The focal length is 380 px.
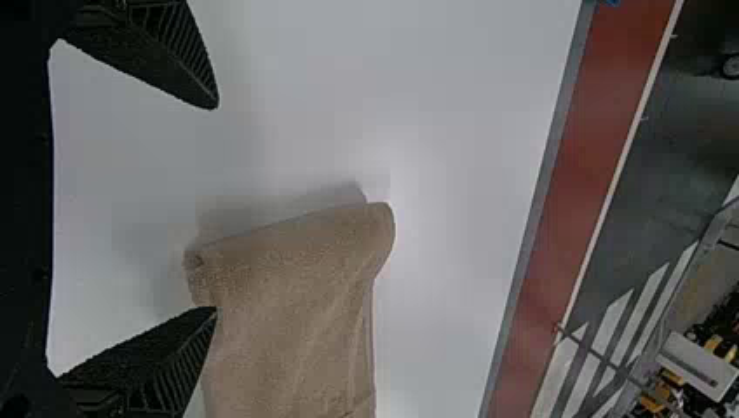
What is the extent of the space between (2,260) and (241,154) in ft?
0.619

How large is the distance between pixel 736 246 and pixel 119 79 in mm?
8931

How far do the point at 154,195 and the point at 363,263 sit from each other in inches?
6.79

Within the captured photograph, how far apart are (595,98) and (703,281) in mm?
6450

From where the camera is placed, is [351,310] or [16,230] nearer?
[16,230]

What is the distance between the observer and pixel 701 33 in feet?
8.648

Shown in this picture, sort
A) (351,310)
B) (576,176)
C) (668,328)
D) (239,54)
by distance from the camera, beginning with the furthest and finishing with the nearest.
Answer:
(668,328) > (576,176) > (351,310) > (239,54)

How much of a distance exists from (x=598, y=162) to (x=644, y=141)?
0.615m

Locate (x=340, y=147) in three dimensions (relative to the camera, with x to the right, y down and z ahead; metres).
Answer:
(-0.024, -0.051, 0.319)

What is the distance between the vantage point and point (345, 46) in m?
0.285

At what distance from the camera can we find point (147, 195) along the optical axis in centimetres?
24.9

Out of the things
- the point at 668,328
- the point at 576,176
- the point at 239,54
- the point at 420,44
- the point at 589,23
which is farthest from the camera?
the point at 668,328

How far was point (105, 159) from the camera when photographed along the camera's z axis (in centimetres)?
22.7

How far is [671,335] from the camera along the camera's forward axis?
21.184ft

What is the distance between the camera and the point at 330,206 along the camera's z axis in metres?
0.338

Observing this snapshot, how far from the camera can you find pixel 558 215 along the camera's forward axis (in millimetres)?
2515

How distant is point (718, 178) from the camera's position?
4.443 metres

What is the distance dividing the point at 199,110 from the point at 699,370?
27.819 feet

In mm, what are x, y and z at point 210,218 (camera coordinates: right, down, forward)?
(-118, 8, 280)

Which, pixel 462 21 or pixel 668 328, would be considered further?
pixel 668 328

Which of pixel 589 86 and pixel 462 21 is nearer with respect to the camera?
pixel 462 21

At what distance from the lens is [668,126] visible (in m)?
2.971

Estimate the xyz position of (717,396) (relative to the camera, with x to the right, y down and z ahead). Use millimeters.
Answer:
(5508, 2996, 5950)
